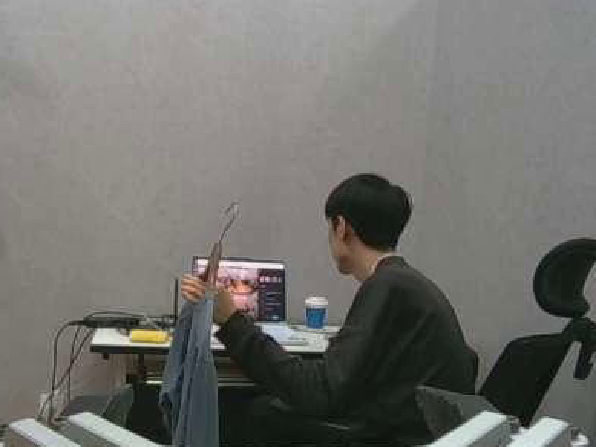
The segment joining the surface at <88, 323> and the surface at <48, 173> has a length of 0.59 metres.
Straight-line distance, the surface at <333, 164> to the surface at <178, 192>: 0.62 metres.
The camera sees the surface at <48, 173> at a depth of 2.14 metres.
